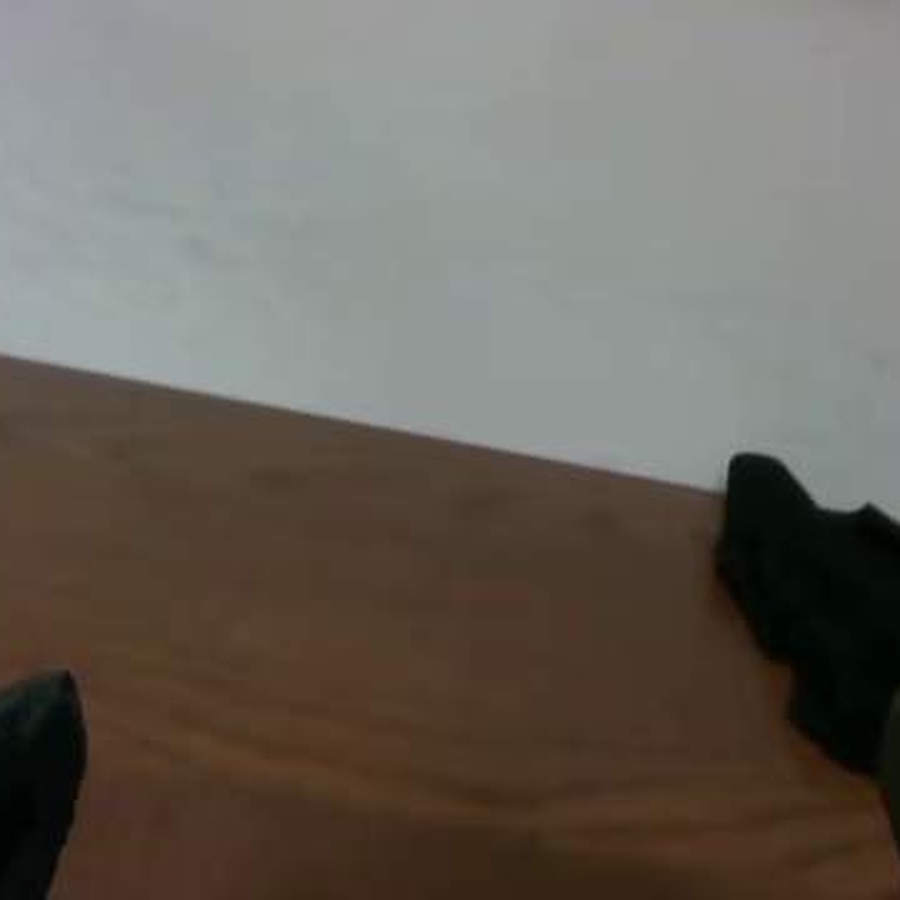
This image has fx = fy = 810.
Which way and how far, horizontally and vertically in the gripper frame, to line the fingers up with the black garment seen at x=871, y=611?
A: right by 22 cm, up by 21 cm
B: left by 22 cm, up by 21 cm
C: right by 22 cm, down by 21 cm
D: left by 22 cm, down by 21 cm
C: right by 22 cm, down by 21 cm
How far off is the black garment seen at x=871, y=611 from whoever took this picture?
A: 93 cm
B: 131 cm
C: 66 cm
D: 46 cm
D: 46 cm
